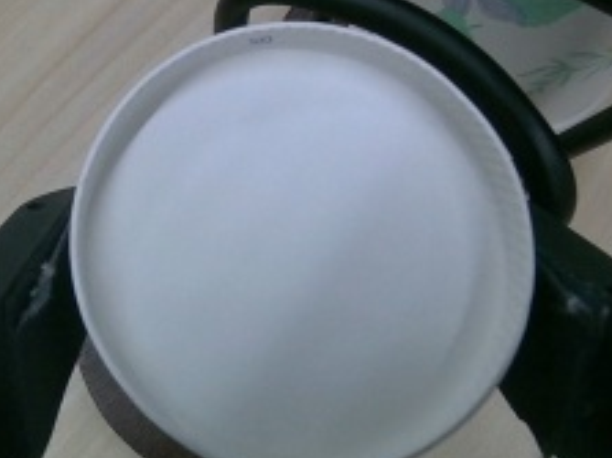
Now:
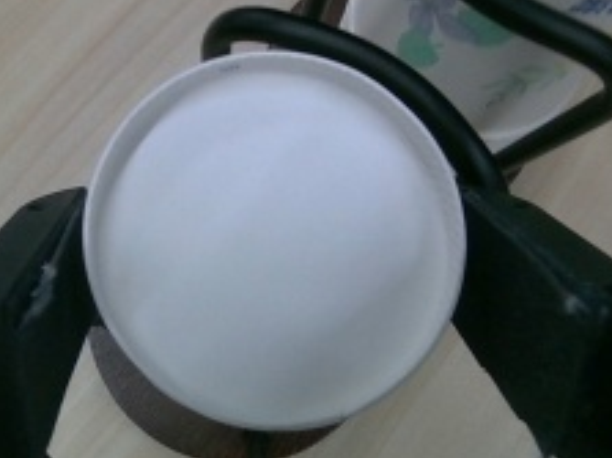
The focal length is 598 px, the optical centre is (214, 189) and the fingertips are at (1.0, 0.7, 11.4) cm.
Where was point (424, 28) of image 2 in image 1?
[459, 7]
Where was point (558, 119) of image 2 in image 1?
[604, 113]
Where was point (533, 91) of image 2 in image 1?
[576, 81]
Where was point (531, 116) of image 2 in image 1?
[568, 111]
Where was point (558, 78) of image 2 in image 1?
[606, 66]
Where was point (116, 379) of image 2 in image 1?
[103, 391]
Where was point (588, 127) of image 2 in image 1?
out of view
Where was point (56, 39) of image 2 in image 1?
[48, 22]
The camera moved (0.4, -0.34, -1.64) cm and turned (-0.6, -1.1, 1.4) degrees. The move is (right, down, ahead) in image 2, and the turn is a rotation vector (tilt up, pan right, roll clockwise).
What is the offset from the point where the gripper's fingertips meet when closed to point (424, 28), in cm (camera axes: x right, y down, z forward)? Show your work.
Match in image 1: (459, 7)
Lens distortion: small
Without the rotation = (459, 7) rotated by (0.6, 1.1, -1.4) degrees = (469, -8)
Shift in x = 469 − 424 = 45 px
Pixels from centre = 469 − 214 = 255 px
Depth = (focal length × move right − pixels from centre × move ahead) ÷ shift = (598 × 0.4 − 255 × (-1.64)) ÷ 45 = (239.2 − (-418.2)) ÷ 45 = 657.4 ÷ 45 = 14.6 cm
Right of the camera = (x − centre x) × depth ÷ focal length = (424 − 214) × 14.6 ÷ 598 = 5.1 cm
Down from the camera = (y − centre y) × depth ÷ focal length = (28 − 189) × 14.6 ÷ 598 = -3.9 cm
From the fingertips = (right, down, depth) − fingertips = (5.1, -3.9, 14.6) − (1.0, 0.7, 11.4) = (4.1, -4.6, 3.2) cm
Between the fingers? no
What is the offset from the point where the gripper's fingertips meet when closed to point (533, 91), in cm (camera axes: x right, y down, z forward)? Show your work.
Match in image 1: (576, 81)
Lens distortion: small
Without the rotation = (576, 81) rotated by (0.6, 1.1, -1.4) degrees = (590, 64)
Shift in x = 590 − 533 = 57 px
Pixels from centre = 590 − 214 = 376 px
Depth = (focal length × move right − pixels from centre × move ahead) ÷ shift = (598 × 0.4 − 376 × (-1.64)) ÷ 57 = (239.2 − (-616.64)) ÷ 57 = 855.84 ÷ 57 = 15.0 cm
Right of the camera = (x − centre x) × depth ÷ focal length = (533 − 214) × 15.0 ÷ 598 = 8.0 cm
Down from the camera = (y − centre y) × depth ÷ focal length = (91 − 189) × 15.0 ÷ 598 = -2.5 cm
From the fingertips = (right, down, depth) − fingertips = (8.0, -2.5, 15.0) − (1.0, 0.7, 11.4) = (7.0, -3.2, 3.6) cm
Between the fingers? no
